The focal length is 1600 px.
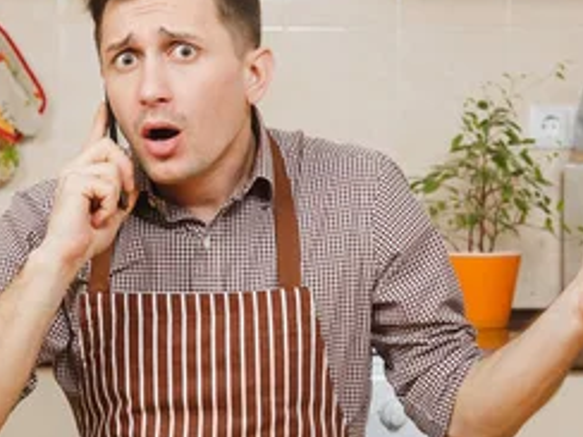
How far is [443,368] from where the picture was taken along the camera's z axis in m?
2.11

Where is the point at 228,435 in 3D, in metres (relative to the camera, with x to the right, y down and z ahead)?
(-0.08, 0.27, 2.02)

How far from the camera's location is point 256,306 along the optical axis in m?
2.09

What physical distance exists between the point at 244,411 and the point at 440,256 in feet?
1.26

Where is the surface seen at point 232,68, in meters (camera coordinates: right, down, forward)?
(-0.08, -0.20, 2.11)

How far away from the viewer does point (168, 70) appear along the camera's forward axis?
2.05m

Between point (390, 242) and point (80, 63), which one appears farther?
point (80, 63)

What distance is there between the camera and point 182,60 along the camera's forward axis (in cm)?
207

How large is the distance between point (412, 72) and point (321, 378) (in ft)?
5.47

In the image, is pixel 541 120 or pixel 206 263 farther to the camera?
pixel 541 120

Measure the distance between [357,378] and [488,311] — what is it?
1126 mm

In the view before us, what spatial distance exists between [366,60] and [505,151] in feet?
1.30

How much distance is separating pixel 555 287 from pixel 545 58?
1.70ft

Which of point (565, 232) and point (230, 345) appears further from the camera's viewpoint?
point (565, 232)

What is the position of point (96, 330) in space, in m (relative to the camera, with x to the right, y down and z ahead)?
(-0.25, 0.15, 2.07)

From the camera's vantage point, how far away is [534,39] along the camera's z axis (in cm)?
366

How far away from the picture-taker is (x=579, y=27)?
3672 millimetres

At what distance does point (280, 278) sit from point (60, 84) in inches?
60.6

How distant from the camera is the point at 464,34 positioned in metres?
3.65

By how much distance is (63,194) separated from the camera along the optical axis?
183cm

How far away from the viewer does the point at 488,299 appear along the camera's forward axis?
329 centimetres
